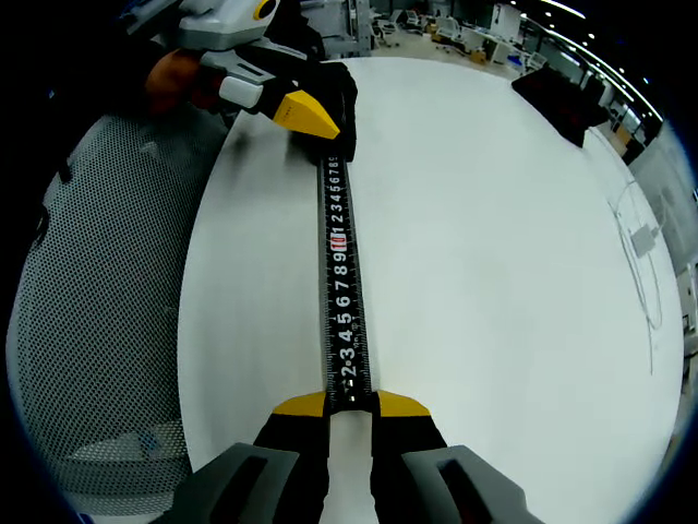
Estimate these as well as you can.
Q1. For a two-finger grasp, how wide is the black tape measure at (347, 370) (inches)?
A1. 0.9 in

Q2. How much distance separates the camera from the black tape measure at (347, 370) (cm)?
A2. 11.0 cm

